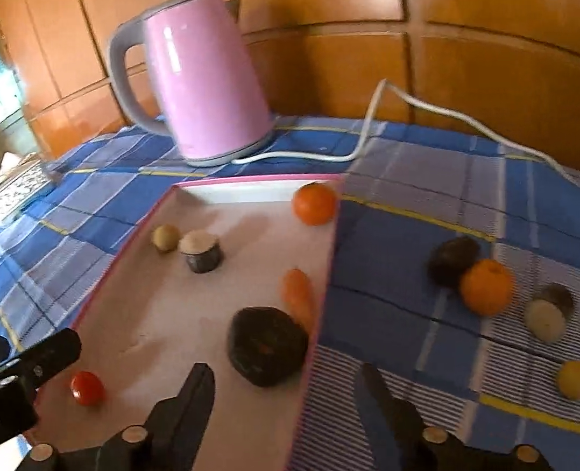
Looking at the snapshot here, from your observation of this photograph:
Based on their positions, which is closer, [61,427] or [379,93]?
[61,427]

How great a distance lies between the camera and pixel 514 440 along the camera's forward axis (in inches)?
5.14

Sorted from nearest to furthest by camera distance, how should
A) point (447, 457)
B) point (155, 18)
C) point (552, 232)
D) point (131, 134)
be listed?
point (447, 457), point (552, 232), point (155, 18), point (131, 134)

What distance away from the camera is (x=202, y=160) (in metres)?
0.440

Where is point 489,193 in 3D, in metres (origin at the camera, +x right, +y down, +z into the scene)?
(0.213, -0.052, 0.308)

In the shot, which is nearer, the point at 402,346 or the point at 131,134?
the point at 402,346

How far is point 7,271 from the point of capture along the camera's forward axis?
379 mm

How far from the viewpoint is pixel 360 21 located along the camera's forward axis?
406 millimetres

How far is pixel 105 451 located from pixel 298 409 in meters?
0.105

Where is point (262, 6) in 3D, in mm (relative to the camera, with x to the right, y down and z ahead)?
(-42, -380, 450)

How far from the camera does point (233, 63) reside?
14.93 inches

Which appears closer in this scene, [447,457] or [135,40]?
[447,457]

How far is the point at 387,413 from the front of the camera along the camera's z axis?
0.079m

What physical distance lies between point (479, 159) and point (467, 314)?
23.7cm

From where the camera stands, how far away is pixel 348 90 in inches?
19.10

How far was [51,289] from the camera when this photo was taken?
30.7 cm

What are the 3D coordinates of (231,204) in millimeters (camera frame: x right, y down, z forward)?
(-62, -33, 347)

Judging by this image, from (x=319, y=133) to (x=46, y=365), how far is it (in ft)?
1.413

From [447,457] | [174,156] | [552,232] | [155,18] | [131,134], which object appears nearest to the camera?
[447,457]

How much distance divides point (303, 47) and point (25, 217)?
63.7 cm

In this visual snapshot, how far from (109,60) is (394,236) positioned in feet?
1.357

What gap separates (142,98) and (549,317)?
0.887 m

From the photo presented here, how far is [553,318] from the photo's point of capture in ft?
0.529
